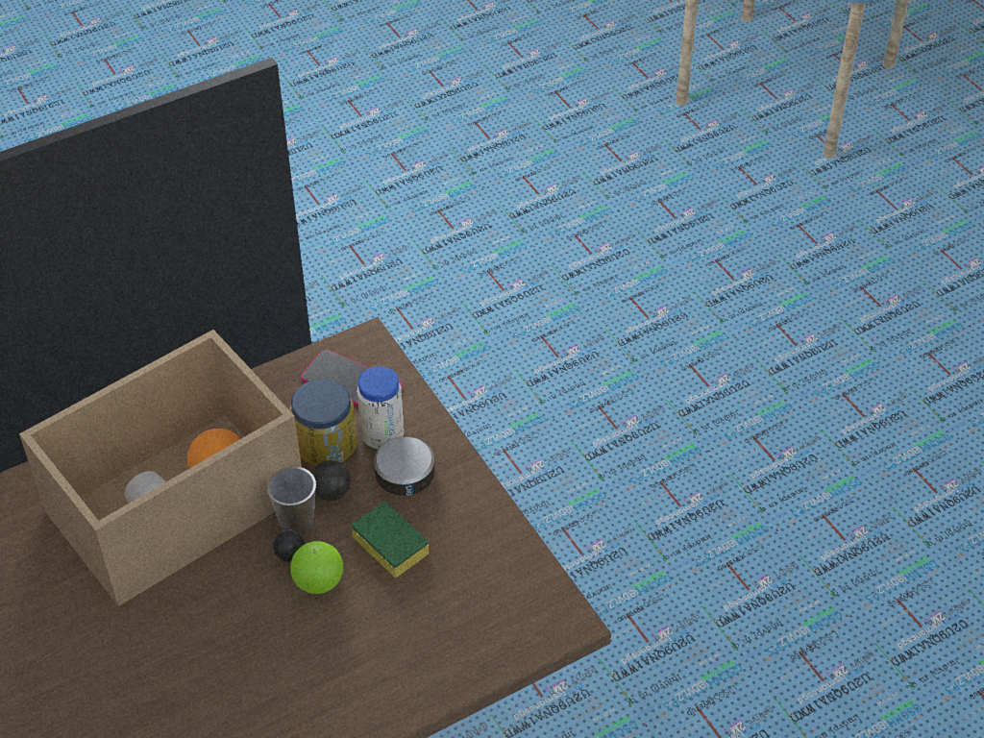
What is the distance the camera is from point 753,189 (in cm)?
382.7

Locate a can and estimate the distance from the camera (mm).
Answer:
(404, 466), 2341 mm

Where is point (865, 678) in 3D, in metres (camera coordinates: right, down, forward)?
(0.662, 0.549, 2.976)

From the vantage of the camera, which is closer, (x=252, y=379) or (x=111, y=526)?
(x=111, y=526)

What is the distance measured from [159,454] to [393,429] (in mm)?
337

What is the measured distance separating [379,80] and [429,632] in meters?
2.170

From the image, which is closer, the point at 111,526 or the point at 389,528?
the point at 111,526

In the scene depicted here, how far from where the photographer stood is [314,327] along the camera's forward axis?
11.632 feet

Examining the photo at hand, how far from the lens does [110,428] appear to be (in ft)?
7.547

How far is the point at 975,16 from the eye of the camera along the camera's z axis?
4.254 metres

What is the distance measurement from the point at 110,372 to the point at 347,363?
1.757ft

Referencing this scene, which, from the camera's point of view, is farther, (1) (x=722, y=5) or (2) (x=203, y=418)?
(1) (x=722, y=5)

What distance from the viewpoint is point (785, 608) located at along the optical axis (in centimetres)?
307.5

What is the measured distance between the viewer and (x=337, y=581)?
2.223 meters

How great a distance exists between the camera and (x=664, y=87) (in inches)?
160.20

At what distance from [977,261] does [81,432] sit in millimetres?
2164

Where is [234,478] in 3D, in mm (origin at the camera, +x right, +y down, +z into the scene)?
(-341, 144, 2225)

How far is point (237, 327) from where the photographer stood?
9.567 feet
